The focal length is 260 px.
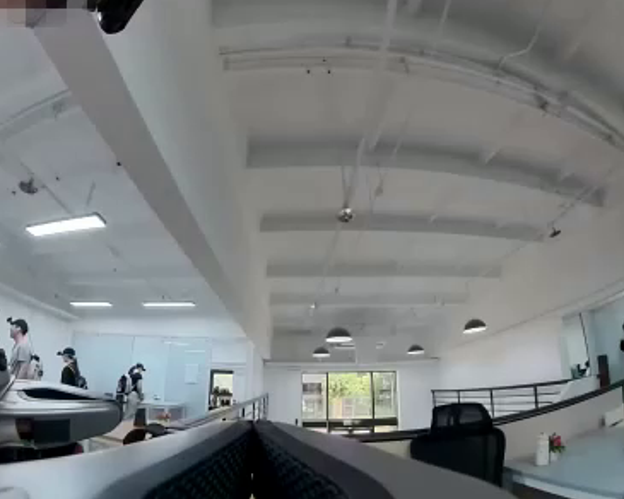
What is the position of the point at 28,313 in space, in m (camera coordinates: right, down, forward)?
(-6.324, 1.142, 3.593)

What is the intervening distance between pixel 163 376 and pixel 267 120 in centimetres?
553.1

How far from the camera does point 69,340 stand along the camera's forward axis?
14.749 ft

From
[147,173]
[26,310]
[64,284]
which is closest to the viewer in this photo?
[147,173]

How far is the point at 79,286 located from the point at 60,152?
463.2 centimetres

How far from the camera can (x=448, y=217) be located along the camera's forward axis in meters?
4.332

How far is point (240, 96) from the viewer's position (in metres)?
2.276

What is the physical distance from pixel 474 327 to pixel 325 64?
5363mm

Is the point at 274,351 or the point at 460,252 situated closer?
the point at 460,252

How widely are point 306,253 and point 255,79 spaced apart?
10.928 ft

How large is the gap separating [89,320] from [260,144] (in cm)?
611.3

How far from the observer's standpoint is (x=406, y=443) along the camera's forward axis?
1109 mm

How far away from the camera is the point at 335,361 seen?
6.422m

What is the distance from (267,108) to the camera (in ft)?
7.979

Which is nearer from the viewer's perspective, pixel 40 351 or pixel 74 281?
pixel 40 351

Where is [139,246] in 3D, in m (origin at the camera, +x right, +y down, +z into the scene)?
(-3.186, -0.157, 4.205)

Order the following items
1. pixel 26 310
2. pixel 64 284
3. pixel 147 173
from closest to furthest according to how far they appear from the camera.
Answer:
1. pixel 147 173
2. pixel 26 310
3. pixel 64 284

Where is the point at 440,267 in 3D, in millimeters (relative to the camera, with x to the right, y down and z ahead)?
(2868, 326, 5714)

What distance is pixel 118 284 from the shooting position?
5250 millimetres

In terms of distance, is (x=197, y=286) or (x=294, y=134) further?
(x=197, y=286)

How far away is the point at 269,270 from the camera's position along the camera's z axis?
17.379ft

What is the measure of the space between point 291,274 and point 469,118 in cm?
393.5

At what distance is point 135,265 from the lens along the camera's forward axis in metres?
4.753
